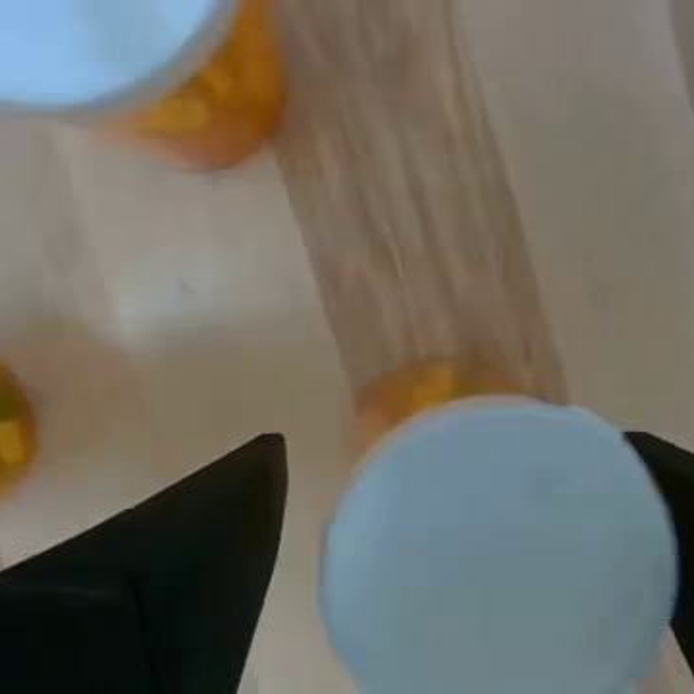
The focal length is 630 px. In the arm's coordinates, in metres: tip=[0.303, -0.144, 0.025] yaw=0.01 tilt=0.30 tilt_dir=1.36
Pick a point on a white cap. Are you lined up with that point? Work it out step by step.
White cap: at (498, 579)
Where the gripper would land: (459, 462)
Error right in the image ≈ 0.000 m
Error up in the image ≈ -0.006 m
Image right, in the arm's axes = (cos(yaw), sin(yaw)) = (cos(0.01), sin(0.01)) = (1.000, 0.010)
Image up, in the arm's axes = (-sin(yaw), cos(yaw)) = (-0.010, 1.000)
Move = error right × image right + error up × image up = 0.000 × (1.000, 0.010) + (-0.006) × (-0.010, 1.000) = (0.000, -0.006) m
Goal = tip + move = (0.303, -0.144) + (0.000, -0.006) = (0.303, -0.150) m
Length of the move = √(0.000² + (-0.006)²) = 0.006 m
Lined up (within 0.02 m)? 0.006 < 0.02, so yes
